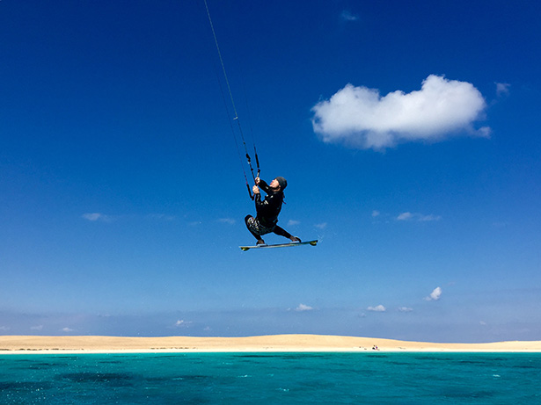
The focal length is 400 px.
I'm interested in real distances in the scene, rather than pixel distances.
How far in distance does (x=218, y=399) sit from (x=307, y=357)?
42.5 metres

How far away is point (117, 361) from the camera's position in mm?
50625

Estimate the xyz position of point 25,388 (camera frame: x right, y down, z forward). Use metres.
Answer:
(-14.58, 11.11, 23.91)

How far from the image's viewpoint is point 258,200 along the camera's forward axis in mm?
11297

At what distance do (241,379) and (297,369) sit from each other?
421 inches

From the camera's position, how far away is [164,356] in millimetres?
63438

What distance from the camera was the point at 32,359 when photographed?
52531 millimetres

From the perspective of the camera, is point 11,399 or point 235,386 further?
point 235,386

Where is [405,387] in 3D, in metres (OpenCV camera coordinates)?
(8.61, 11.79, 25.48)

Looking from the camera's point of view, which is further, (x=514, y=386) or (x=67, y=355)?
(x=67, y=355)

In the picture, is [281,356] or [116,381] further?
[281,356]

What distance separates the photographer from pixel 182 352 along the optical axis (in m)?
77.1

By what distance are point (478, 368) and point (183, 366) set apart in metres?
31.1

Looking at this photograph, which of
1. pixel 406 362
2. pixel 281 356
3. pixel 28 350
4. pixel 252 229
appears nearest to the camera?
pixel 252 229

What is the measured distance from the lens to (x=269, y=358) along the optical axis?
179 feet

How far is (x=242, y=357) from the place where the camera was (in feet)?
188

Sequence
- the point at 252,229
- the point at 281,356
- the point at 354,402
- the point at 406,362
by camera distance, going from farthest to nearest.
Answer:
the point at 281,356, the point at 406,362, the point at 354,402, the point at 252,229

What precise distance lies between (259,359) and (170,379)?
25.0 meters

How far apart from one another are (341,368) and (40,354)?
54.4 meters

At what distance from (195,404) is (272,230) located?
11.2 metres

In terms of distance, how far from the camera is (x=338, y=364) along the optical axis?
45.4 metres

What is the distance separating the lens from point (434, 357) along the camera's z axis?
63781 millimetres

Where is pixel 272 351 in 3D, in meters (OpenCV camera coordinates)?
(0.34, 29.20, 78.31)
